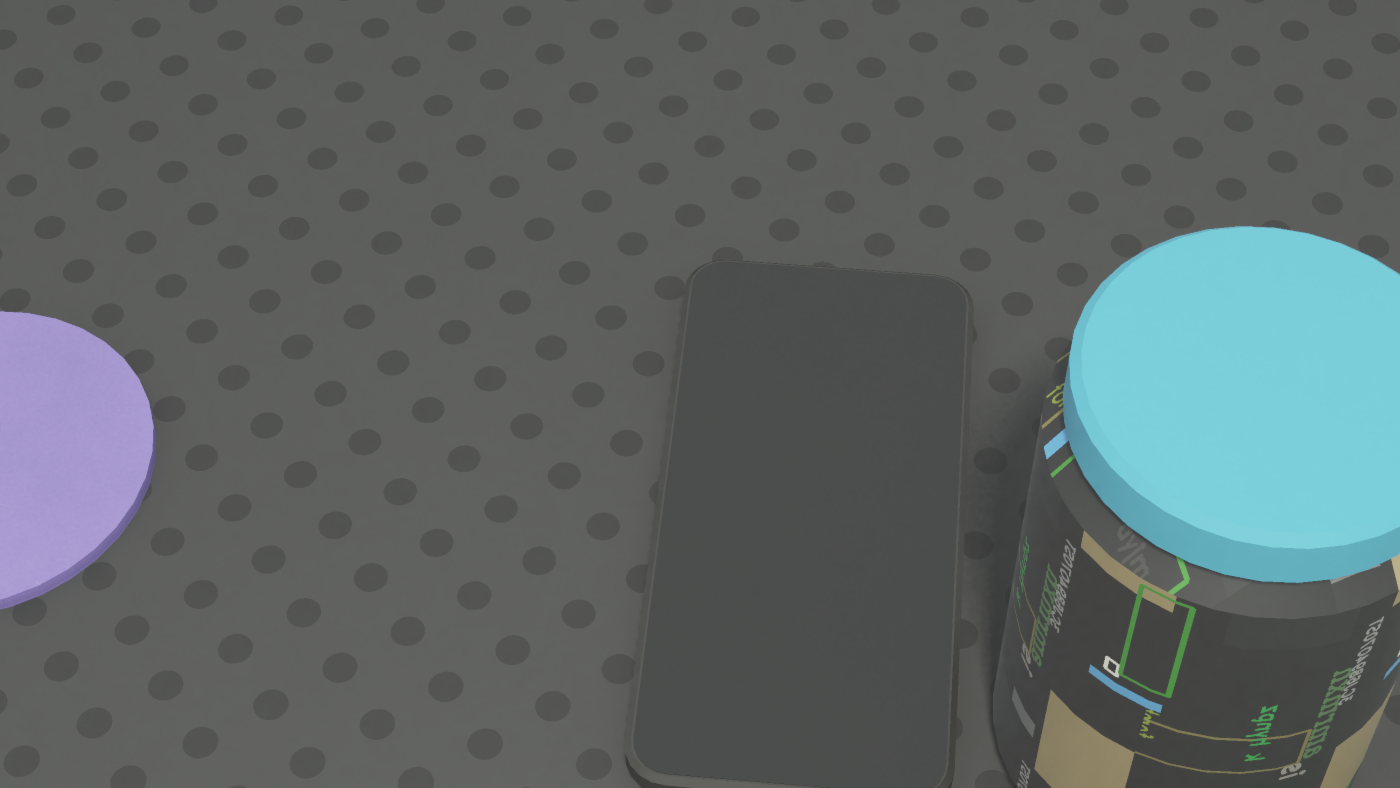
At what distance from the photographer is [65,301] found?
64.9 cm

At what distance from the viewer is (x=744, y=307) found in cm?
63.6

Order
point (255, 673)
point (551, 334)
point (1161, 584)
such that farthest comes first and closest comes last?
point (551, 334), point (255, 673), point (1161, 584)

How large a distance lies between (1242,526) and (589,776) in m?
0.181

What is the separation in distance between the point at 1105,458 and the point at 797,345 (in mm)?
181

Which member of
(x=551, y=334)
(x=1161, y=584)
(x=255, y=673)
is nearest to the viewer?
(x=1161, y=584)

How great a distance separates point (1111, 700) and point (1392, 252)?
0.212 m

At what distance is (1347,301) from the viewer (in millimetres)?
475

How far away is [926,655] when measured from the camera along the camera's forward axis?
574 mm

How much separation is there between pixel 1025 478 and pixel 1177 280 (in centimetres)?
14.2

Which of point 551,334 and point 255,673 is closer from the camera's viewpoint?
point 255,673

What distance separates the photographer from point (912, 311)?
63.5cm

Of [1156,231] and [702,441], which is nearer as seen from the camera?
[702,441]

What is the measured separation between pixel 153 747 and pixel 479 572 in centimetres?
8.5

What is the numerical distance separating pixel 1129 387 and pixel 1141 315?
0.017 m

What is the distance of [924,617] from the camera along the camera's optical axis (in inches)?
22.83

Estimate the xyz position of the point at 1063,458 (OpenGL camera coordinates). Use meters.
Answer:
(0.069, -0.012, -0.475)

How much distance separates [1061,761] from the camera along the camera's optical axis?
0.527 m

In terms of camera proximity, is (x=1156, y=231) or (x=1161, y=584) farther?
(x=1156, y=231)

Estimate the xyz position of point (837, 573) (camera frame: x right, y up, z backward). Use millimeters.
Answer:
(32, -42, -587)

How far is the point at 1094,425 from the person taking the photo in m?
0.459

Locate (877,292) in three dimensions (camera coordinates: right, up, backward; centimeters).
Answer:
(4.5, 2.6, -63.8)

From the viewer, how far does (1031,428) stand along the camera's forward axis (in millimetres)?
623
